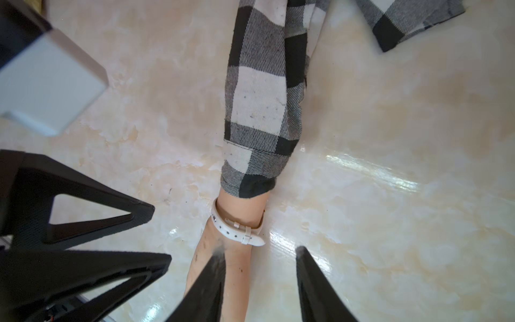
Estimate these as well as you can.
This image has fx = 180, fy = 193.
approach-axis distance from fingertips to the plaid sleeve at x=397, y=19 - 10.3 centimetres
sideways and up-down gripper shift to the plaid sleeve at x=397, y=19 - 10.5 centimetres right and 11.5 centimetres up
